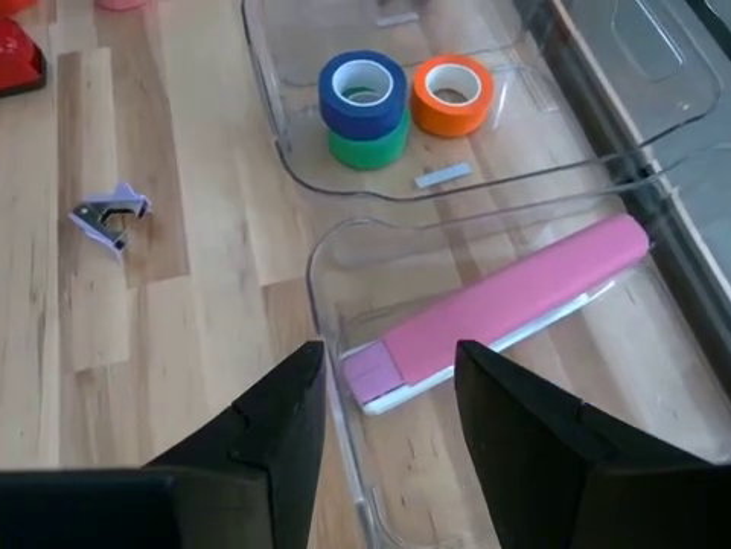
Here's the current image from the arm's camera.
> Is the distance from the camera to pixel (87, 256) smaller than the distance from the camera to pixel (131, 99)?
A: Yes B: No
A: Yes
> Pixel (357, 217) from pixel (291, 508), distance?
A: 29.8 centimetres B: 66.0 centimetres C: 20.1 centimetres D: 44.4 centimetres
A: 29.8 centimetres
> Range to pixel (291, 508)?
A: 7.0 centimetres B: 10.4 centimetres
A: 7.0 centimetres
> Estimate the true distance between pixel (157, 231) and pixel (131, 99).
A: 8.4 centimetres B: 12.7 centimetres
B: 12.7 centimetres
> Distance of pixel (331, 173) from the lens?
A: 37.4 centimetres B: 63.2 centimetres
A: 37.4 centimetres
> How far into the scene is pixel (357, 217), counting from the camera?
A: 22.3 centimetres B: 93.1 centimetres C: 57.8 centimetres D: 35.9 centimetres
D: 35.9 centimetres
